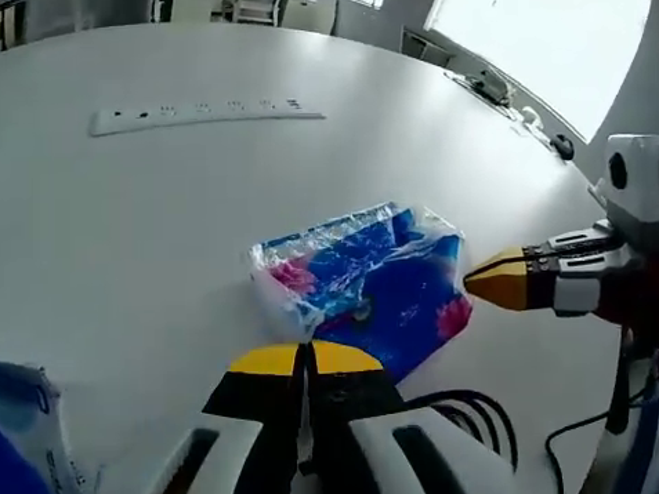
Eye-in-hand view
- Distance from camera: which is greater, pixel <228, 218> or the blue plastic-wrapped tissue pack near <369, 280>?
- Pixel <228, 218>, it's more distant.
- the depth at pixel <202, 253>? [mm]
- Maybe 180 mm.
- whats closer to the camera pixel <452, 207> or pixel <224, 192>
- Pixel <224, 192>, it seems.
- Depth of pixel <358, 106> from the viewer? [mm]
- 422 mm from the camera.
